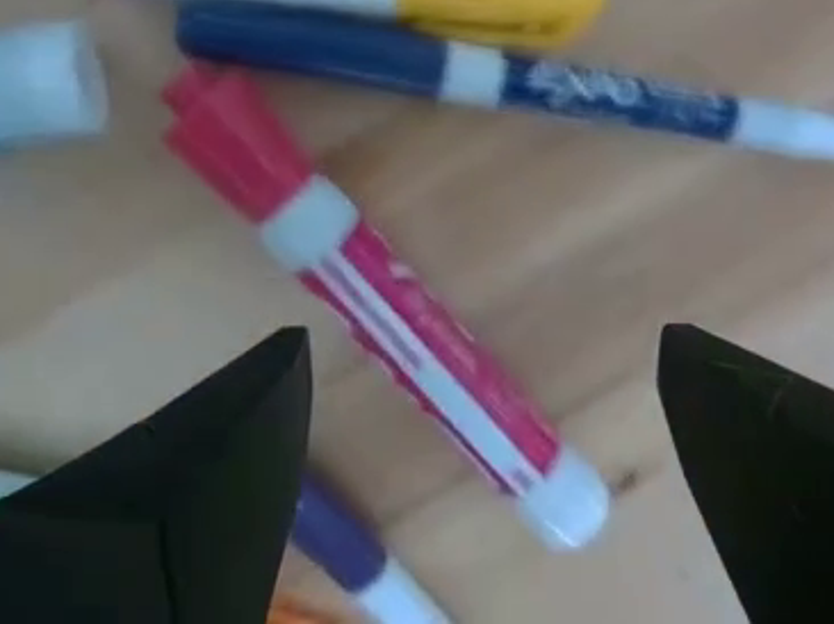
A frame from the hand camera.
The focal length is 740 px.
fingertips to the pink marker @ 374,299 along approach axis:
24 mm
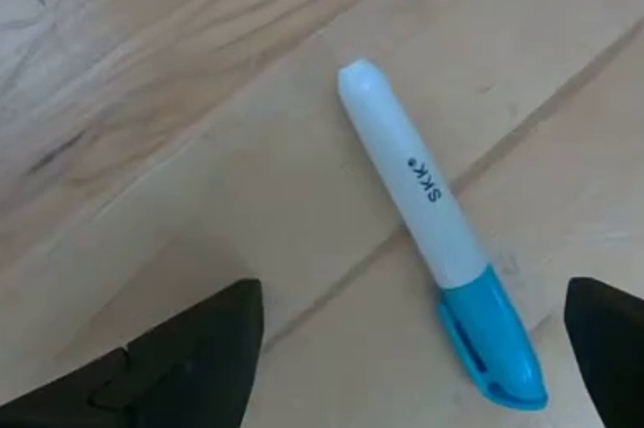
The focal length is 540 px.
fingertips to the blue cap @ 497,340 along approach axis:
6 mm
